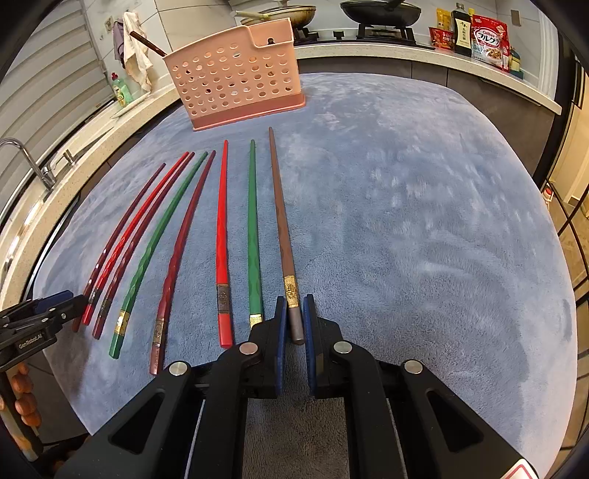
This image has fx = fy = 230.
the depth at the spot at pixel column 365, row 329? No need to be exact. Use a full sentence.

Seen from the camera, the spot at pixel column 365, row 329 lies at a depth of 112 mm.

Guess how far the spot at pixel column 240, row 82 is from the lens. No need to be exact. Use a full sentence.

From the look of it, the spot at pixel column 240, row 82 is 247 mm from the camera.

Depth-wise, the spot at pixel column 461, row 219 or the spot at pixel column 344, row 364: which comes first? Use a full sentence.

Of the spot at pixel column 344, row 364 and the spot at pixel column 461, row 219, the one nearer the lens is the spot at pixel column 344, row 364.

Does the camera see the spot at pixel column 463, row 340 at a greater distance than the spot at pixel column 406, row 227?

nope

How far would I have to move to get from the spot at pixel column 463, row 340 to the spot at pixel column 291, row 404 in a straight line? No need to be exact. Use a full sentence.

The spot at pixel column 291, row 404 lies at a distance from the spot at pixel column 463, row 340 of about 100 mm.

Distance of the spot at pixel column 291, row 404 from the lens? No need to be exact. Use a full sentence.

Relative to the camera, the spot at pixel column 291, row 404 sits at a depth of 96 mm.

